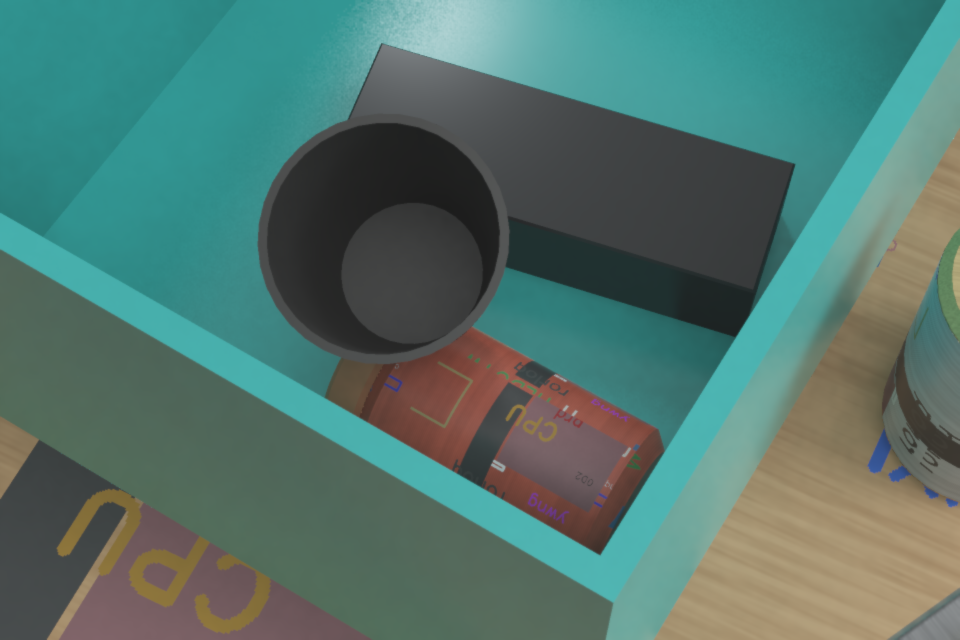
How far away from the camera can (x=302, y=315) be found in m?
0.661

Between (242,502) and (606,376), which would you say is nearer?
(242,502)

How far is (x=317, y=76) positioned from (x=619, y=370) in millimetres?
183

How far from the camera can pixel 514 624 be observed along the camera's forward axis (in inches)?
25.26

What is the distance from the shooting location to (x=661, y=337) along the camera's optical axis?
80.3cm

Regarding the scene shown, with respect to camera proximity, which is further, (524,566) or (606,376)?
(606,376)

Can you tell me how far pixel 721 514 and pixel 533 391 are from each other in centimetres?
8.5

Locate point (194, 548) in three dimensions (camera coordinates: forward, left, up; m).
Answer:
(0.763, 0.106, -0.085)

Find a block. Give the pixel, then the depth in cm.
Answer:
(603, 190), 78.7 cm

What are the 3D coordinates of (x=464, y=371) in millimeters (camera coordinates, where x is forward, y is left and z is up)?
(726, 5, -18)

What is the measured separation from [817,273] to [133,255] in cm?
30.5

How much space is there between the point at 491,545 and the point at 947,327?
0.193 meters

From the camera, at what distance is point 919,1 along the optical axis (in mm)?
879

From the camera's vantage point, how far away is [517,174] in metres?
0.790

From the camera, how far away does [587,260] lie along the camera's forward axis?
31.04 inches

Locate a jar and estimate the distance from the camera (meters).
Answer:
[510,431], 0.716 meters

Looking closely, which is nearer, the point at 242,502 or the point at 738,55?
the point at 242,502

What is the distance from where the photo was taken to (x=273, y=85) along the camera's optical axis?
854mm

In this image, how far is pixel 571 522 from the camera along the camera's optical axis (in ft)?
2.330
